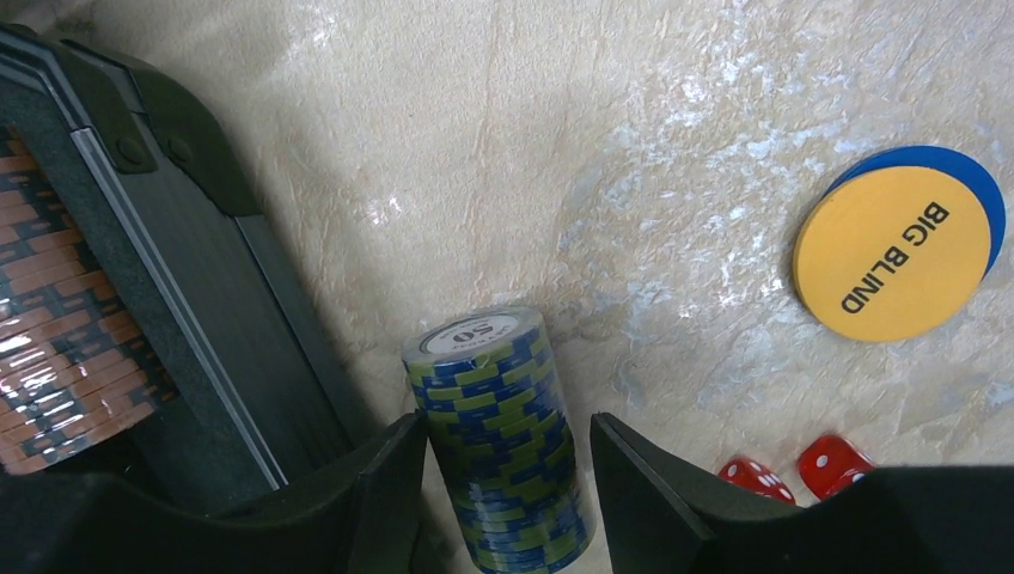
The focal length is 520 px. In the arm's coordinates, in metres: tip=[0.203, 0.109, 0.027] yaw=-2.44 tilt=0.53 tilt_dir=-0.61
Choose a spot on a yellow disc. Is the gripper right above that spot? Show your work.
Yellow disc: pixel (892, 244)
Going straight down, the gripper lands at: (507, 421)
Offset right in the image ≈ 0.101 m
Offset up in the image ≈ 0.050 m
Image right, in the arm's axes = (cos(yaw), sin(yaw)) = (cos(-2.44), sin(-2.44)) = (-0.764, -0.645)
Image up, in the arm's axes = (-sin(yaw), cos(yaw)) = (0.645, -0.764)
Move = offset right × image right + offset up × image up = 0.101 × (-0.764, -0.645) + 0.050 × (0.645, -0.764) = (-0.045, -0.103) m
Goal = tip + move = (0.203, 0.109) + (-0.045, -0.103) = (0.158, 0.006) m
Length of the move = √((-0.045)² + (-0.103)²) = 0.112 m
Lined up (within 0.02 m)? 0.112 ≥ 0.02, so no
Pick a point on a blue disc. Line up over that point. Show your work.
Blue disc: pixel (945, 160)
Going straight down, the gripper lands at: (507, 421)
Offset right in the image ≈ 0.113 m
Offset up in the image ≈ 0.072 m
Image right, in the arm's axes = (cos(yaw), sin(yaw)) = (cos(-2.44), sin(-2.44)) = (-0.764, -0.645)
Image up, in the arm's axes = (-sin(yaw), cos(yaw)) = (0.645, -0.764)
Move = offset right × image right + offset up × image up = 0.113 × (-0.764, -0.645) + 0.072 × (0.645, -0.764) = (-0.040, -0.128) m
Goal = tip + move = (0.203, 0.109) + (-0.040, -0.128) = (0.163, -0.019) m
Length of the move = √((-0.040)² + (-0.128)²) = 0.134 m
Already lined up (within 0.02 m)? 0.134 ≥ 0.02, so no
